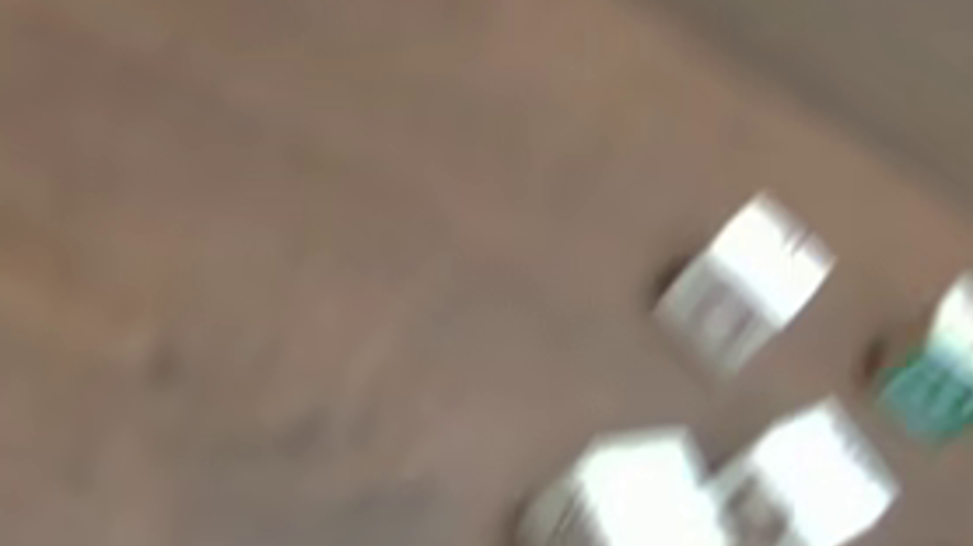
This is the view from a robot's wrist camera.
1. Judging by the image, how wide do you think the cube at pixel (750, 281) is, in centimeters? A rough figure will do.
3cm.
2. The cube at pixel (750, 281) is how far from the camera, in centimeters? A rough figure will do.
31cm.
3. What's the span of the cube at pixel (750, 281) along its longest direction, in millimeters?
46mm.
